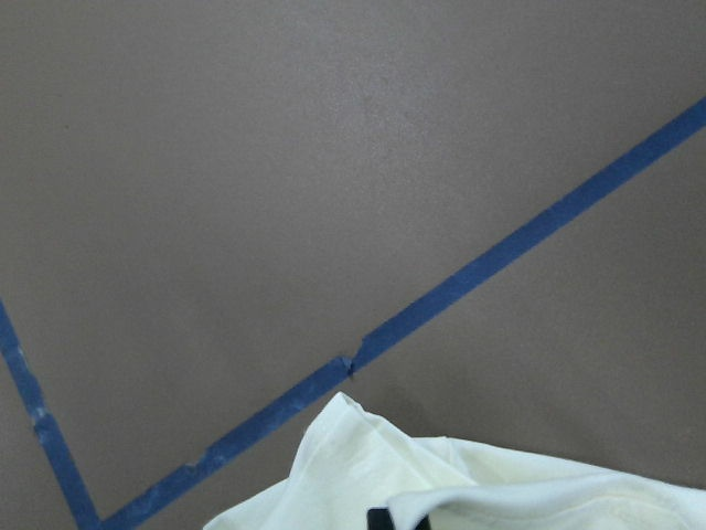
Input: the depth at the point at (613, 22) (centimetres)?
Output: 23.4
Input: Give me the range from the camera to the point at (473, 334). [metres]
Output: 0.208
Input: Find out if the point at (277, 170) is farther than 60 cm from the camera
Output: no
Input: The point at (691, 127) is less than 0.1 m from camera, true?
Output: no
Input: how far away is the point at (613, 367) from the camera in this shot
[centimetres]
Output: 19.6
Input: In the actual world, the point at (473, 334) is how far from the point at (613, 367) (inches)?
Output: 2.1
